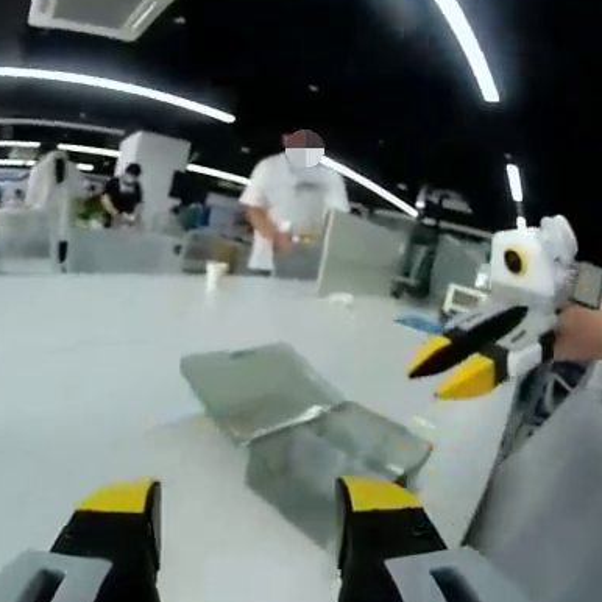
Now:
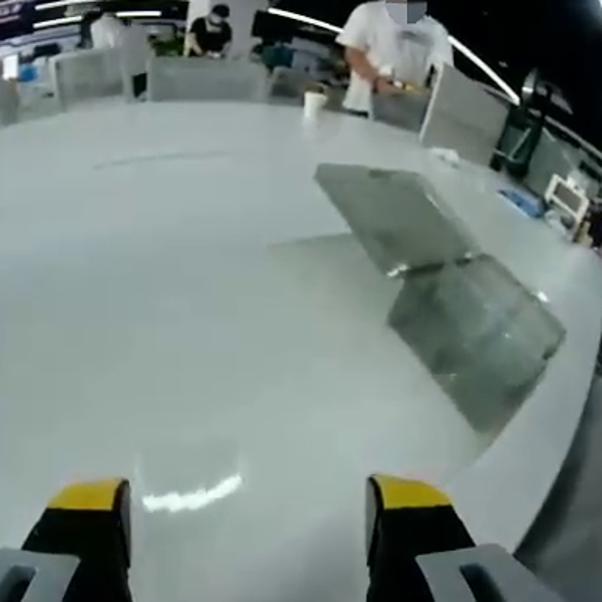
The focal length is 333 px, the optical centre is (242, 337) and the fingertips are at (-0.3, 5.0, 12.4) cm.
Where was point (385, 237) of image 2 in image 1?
[240, 413]
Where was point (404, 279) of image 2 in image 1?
[251, 448]
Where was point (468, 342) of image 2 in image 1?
[325, 485]
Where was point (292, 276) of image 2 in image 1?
[165, 451]
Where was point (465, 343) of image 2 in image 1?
[322, 487]
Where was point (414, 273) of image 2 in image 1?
[268, 437]
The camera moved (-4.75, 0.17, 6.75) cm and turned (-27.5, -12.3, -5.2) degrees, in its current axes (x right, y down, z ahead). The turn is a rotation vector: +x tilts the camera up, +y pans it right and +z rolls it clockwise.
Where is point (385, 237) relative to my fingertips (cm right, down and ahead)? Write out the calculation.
Same point in image 1: (240, 413)
Lens distortion: too large to triangulate
Depth by eye: about 23.9 cm
Right of the camera: about 11.4 cm
Down from the camera: about -7.9 cm
From the fingertips = (right, down, depth) - fingertips = (11.4, -7.9, 23.9) - (-0.3, 5.0, 12.4) = (11.7, -12.9, 11.5) cm
Between the fingers? no
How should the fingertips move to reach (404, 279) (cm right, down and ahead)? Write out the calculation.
Same point in image 1: (251, 448)
Lens distortion: too large to triangulate
Depth by eye: about 20.6 cm
Right of the camera: about 11.1 cm
Down from the camera: about -3.9 cm
From the fingertips = (right, down, depth) - fingertips = (11.1, -3.9, 20.6) - (-0.3, 5.0, 12.4) = (11.4, -8.9, 8.2) cm
Between the fingers? no
